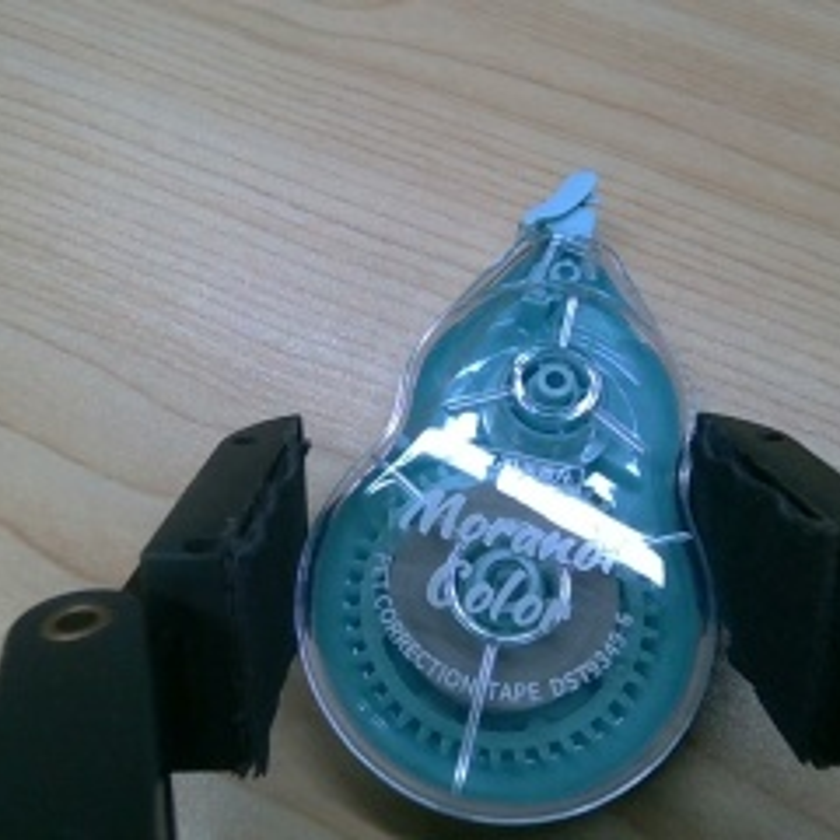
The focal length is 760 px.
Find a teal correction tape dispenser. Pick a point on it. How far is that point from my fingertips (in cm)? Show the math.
Where the fingertips would meet: pixel (492, 463), depth ≈ 11.2 cm
Teal correction tape dispenser: pixel (509, 607), depth ≈ 8.0 cm
Ahead = object depth - fingertip depth = 8.0 - 11.2 = -3.2 cm
Right of the fingertips ≈ -0.1 cm
Down from the fingertips ≈ 1.3 cm
Straight-line distance = √(ahead² + right² + down²) = √((-3.2)² + (-0.1)² + 1.3²) = 3.5 cm
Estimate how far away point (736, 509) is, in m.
0.081
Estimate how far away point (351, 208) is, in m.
0.135
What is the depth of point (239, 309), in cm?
12.7
